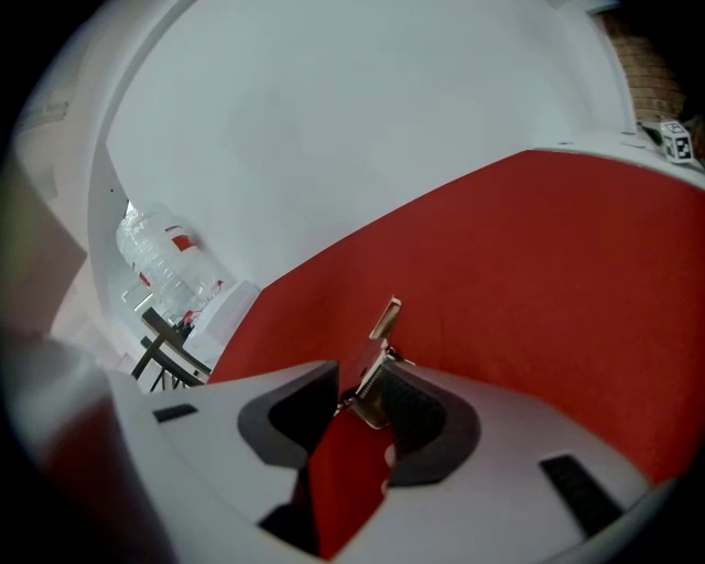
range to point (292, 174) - 16.9 in
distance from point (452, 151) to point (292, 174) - 19.1 in
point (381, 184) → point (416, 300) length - 15.8 in
